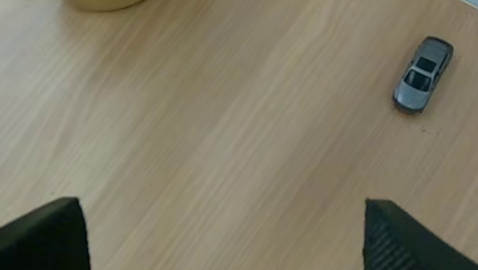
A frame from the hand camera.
Q: Which side should I shove the car from, right or left, so it slides out of the frame across the closer side edge?
A: left
Q: Would rotating the camera to the right push the car further from the centre of view?
A: no
